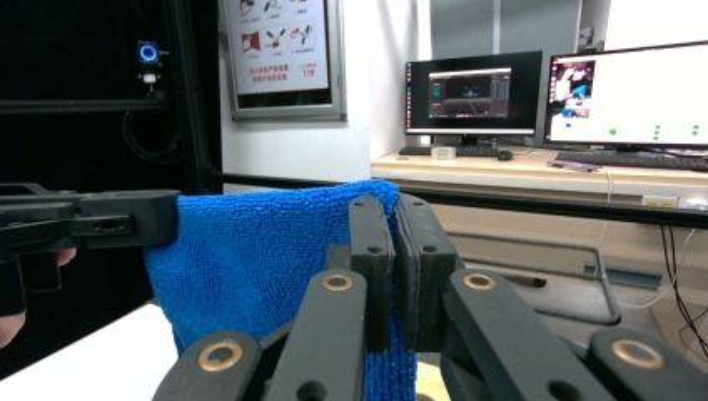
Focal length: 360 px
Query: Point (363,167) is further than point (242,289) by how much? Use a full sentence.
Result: The range offset of point (363,167) beyond point (242,289) is 1.384 meters.
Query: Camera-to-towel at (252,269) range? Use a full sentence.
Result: The camera sees the towel at (252,269) at a depth of 0.165 meters.
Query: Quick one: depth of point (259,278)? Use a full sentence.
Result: Point (259,278) has a depth from the camera of 0.164 meters.
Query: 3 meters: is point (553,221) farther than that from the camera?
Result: No.
